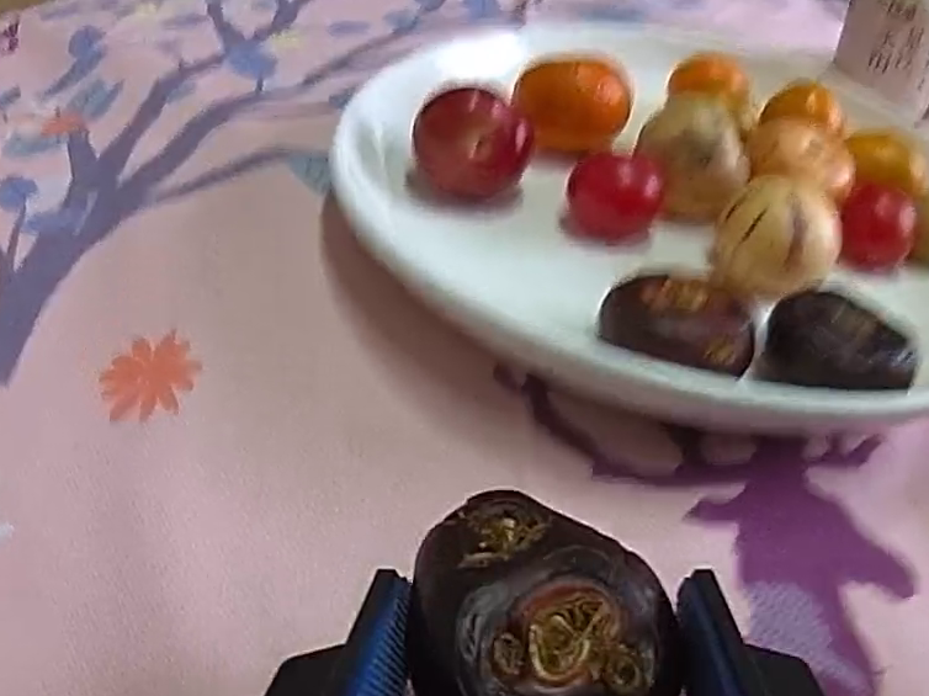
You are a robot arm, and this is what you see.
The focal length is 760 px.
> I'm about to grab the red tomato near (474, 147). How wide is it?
approx. 4.0 cm
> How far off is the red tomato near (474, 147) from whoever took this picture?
approx. 23.5 cm
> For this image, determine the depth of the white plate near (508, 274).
approx. 23.2 cm
